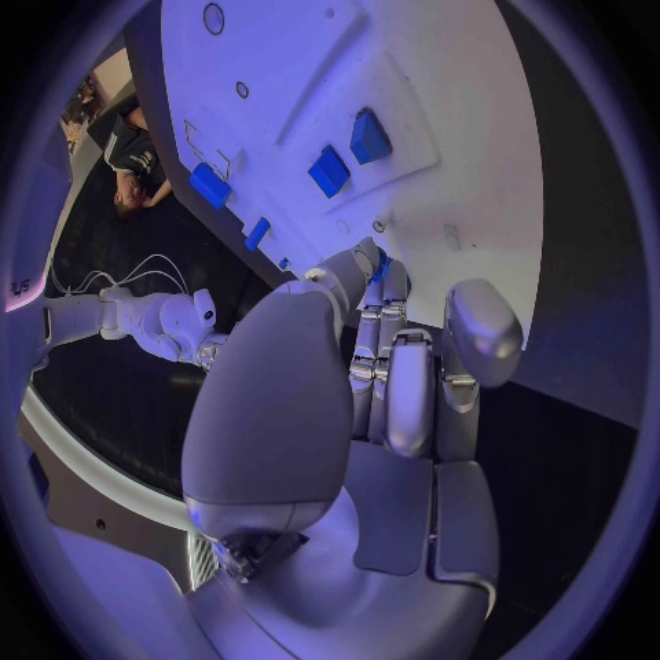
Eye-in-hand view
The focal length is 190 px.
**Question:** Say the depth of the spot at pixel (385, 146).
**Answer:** 7.9 cm.

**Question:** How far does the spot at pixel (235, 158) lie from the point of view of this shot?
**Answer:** 15.0 cm.

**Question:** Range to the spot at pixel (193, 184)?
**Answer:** 19.7 cm.

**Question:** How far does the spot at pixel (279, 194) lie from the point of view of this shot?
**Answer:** 18.6 cm.

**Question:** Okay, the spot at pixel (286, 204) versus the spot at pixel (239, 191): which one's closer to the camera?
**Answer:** The spot at pixel (286, 204).

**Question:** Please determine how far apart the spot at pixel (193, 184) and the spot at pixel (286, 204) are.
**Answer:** 15.9 cm.

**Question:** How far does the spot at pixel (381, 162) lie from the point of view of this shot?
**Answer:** 9.2 cm.

